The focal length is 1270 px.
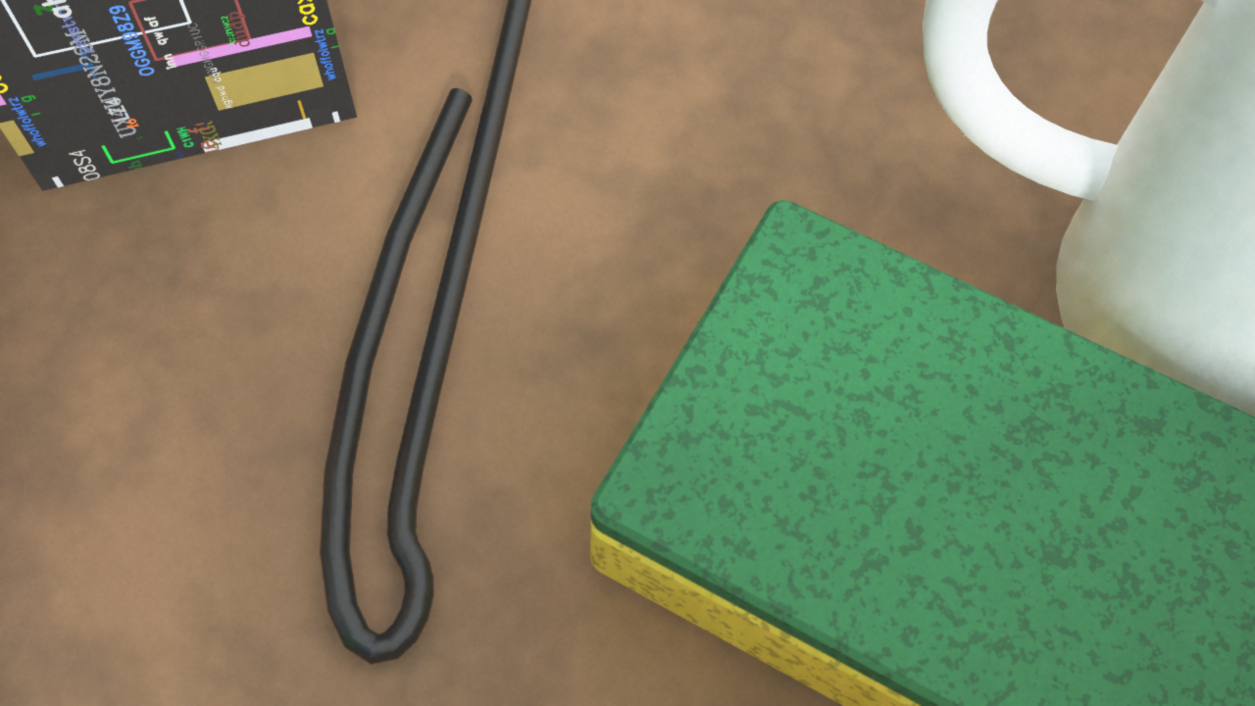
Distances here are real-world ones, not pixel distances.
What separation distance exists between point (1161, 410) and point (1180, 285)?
1.8 centimetres

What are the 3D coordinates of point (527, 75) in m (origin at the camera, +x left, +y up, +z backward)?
(0.019, 0.053, -0.243)

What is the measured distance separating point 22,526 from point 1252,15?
191mm

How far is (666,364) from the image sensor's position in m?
0.216

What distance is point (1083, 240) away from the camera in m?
0.213

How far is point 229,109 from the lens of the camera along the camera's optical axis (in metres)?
0.224

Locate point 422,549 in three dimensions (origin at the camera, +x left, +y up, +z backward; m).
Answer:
(0.032, -0.030, -0.196)

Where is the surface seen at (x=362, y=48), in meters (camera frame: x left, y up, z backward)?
(0.051, 0.059, -0.245)

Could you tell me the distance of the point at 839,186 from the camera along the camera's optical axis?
0.766 ft

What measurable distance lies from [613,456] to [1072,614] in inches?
2.93

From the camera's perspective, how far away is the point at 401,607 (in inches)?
7.56

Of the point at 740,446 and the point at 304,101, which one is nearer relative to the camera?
the point at 740,446

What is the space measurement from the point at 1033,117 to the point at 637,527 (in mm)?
97

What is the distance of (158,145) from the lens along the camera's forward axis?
227 millimetres

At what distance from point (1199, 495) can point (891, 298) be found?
5.2 cm

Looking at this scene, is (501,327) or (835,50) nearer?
(501,327)

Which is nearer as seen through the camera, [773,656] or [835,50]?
[773,656]

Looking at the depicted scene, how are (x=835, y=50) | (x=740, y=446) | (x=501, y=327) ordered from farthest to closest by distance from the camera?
(x=835, y=50)
(x=501, y=327)
(x=740, y=446)

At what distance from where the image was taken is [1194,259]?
0.593ft

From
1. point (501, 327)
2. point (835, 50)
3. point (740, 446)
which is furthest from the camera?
point (835, 50)

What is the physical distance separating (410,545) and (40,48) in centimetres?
9.7

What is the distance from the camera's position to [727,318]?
0.191 metres

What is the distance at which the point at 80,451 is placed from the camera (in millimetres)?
206
